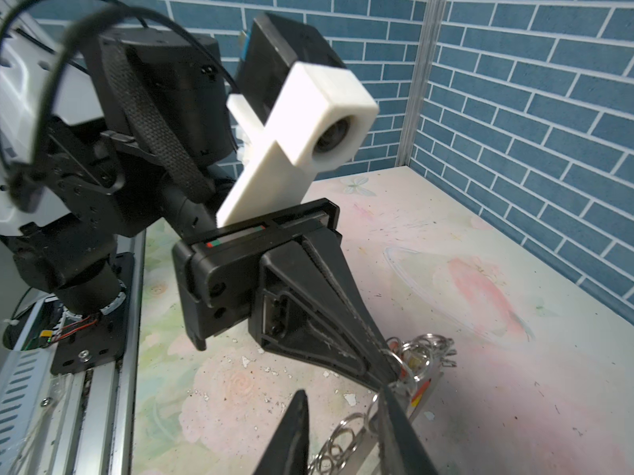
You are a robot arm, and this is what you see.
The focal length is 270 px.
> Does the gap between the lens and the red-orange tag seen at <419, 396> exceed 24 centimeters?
no
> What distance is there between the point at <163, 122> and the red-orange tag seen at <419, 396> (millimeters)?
about 168 millimeters
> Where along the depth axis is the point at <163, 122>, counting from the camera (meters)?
about 0.135 meters
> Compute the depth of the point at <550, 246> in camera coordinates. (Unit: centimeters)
about 51.5 centimeters
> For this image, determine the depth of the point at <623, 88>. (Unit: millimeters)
about 383 millimeters
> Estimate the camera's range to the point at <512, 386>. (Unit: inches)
about 12.7 inches
